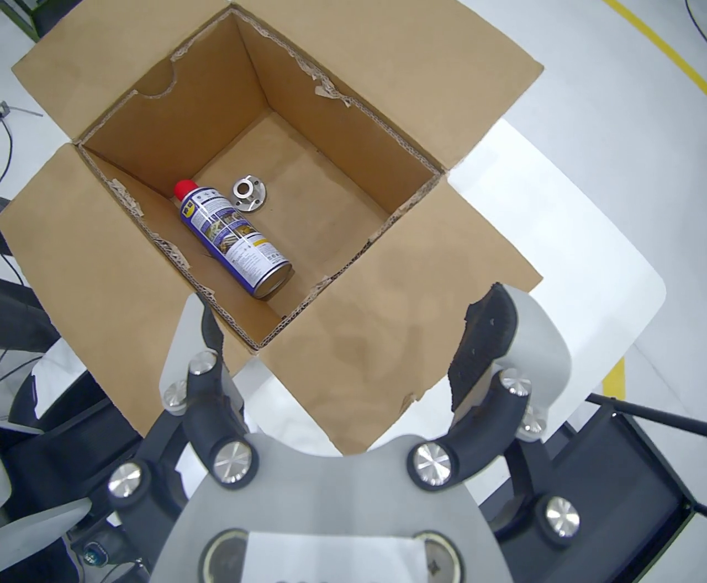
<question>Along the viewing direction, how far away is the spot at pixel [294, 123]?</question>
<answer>Its depth is about 390 mm.</answer>
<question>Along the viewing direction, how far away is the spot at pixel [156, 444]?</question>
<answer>Its depth is about 74 mm.</answer>
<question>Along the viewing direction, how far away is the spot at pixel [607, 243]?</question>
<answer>Its depth is about 376 mm.</answer>
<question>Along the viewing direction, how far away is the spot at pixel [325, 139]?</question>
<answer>Its depth is about 353 mm.</answer>
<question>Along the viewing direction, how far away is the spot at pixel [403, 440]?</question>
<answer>Its depth is about 62 mm.</answer>
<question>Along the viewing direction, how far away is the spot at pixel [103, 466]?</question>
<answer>Its depth is about 581 mm.</answer>
